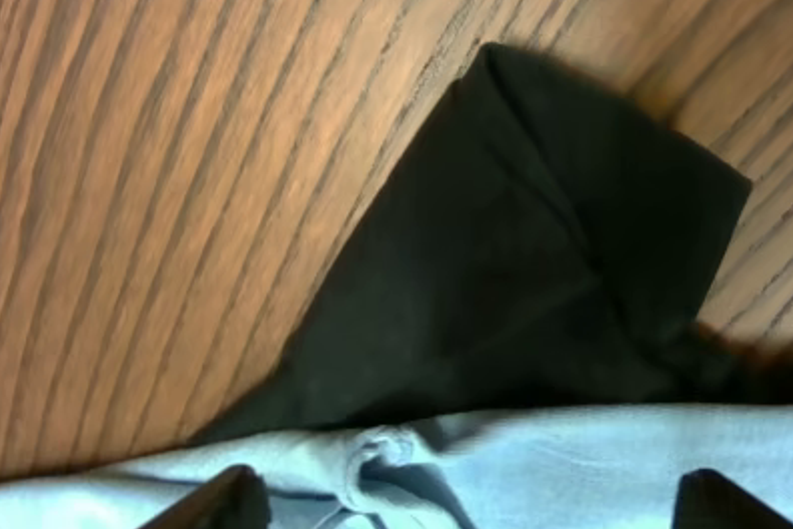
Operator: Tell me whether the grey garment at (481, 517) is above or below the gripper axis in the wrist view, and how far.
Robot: You need 0.067 m down.
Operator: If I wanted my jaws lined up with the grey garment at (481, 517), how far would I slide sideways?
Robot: About 0.003 m right.
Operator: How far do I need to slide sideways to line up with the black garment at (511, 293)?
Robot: About 0.010 m right, I think.
